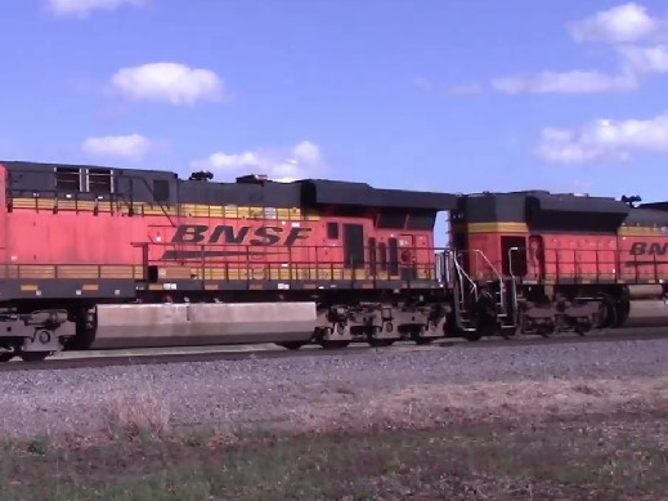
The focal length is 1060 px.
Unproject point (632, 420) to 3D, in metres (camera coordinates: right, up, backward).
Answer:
(3.21, -1.84, -11.70)

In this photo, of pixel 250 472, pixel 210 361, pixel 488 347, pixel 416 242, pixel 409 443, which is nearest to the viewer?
pixel 250 472

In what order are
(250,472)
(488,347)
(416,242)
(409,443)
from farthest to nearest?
1. (416,242)
2. (488,347)
3. (409,443)
4. (250,472)

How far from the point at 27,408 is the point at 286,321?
32.0 feet

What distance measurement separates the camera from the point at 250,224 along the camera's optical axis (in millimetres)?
21385

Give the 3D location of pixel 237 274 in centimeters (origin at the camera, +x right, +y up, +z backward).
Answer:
(-190, -48, -2083)

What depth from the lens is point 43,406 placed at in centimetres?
1177

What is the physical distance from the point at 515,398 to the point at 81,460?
5.87m

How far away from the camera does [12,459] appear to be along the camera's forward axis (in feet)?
30.0

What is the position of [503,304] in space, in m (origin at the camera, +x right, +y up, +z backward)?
(3.89, -1.25, -24.74)

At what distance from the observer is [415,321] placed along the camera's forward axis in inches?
917

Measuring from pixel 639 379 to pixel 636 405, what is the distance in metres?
2.36

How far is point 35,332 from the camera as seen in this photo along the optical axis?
17.8 m

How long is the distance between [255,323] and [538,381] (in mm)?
7446

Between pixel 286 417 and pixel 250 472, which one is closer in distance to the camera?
pixel 250 472

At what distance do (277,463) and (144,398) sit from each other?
293 centimetres

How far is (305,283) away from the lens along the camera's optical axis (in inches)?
846

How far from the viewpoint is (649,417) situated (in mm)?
11950

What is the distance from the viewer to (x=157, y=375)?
15064 mm

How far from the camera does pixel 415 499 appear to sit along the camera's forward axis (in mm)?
7335

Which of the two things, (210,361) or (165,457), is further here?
(210,361)

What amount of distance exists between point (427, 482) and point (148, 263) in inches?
490

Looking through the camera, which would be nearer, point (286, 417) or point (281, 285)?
point (286, 417)
